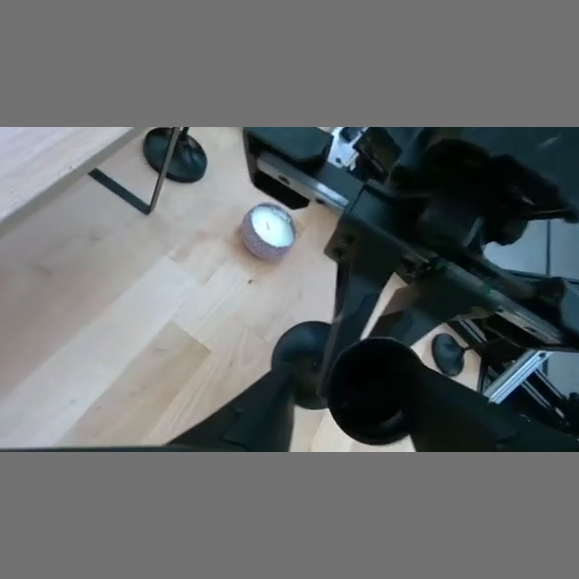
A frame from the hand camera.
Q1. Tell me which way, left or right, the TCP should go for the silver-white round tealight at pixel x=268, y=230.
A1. Left

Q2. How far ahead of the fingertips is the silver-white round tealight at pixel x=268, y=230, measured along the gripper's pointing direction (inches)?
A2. Around 11.2 in

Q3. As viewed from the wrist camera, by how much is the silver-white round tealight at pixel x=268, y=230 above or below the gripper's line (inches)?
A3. Up 0.5 in

